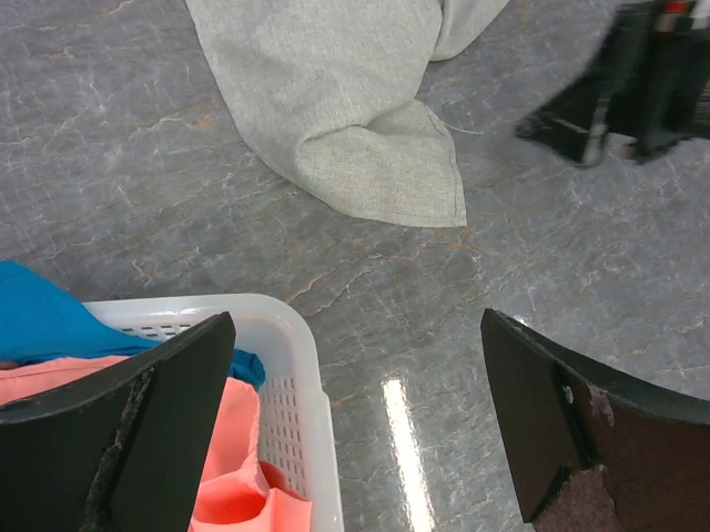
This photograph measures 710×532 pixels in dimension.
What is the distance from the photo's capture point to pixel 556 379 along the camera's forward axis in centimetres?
9.4

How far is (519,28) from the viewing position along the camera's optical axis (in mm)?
496

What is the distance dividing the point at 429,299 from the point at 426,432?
0.114 metres

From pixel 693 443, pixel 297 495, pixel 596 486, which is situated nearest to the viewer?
pixel 693 443

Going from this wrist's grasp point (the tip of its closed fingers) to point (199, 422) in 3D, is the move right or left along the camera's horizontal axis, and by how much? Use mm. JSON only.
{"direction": "left", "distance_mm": 42}

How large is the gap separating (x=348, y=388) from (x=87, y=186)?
10.54 inches

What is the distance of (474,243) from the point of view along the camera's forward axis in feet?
1.363

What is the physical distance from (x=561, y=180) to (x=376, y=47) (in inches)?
9.23

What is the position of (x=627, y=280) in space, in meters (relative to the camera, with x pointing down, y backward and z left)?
(0.014, -0.448, -0.277)

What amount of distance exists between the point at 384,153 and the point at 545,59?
0.268m

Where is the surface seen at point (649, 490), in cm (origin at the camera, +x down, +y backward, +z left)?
(3.3, -6.4, -4.3)

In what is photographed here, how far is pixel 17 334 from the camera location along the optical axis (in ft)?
0.747

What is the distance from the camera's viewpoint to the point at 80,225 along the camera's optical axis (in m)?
0.339

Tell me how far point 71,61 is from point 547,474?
0.455m

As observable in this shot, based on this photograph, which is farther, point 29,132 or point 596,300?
point 596,300

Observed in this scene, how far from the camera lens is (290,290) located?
36.5 cm

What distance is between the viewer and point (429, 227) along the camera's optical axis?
0.408 m

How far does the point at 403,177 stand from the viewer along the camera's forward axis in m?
0.386

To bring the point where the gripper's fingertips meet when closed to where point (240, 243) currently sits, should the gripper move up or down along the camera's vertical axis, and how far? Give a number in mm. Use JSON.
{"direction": "up", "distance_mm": 39}

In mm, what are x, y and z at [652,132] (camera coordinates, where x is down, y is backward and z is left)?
(-87, -275, -186)

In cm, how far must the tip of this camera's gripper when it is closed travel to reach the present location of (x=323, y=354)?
21.9

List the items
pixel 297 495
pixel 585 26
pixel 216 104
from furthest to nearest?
pixel 585 26 > pixel 216 104 > pixel 297 495

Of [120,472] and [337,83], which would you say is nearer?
[120,472]

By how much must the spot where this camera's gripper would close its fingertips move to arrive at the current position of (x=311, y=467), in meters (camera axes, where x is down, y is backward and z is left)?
(0.093, -0.093, 0.026)

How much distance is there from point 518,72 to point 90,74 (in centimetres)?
42.5

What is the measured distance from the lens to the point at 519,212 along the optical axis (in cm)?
43.6

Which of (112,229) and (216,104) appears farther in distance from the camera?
(216,104)
